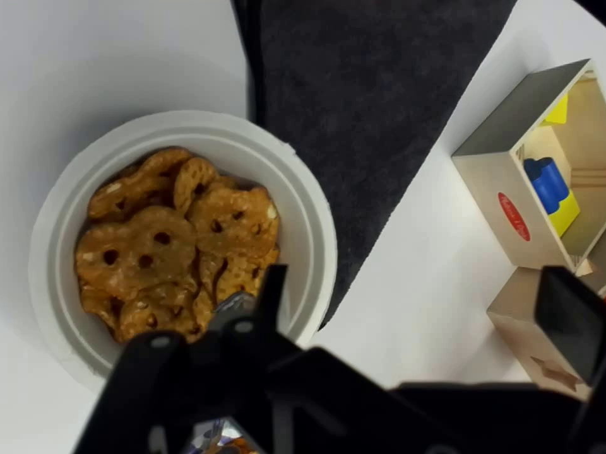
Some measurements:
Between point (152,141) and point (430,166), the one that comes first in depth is point (152,141).
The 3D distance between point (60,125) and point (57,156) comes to 0.017 metres.
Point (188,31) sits 0.287 metres from the camera.
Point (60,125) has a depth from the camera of 0.259 metres.
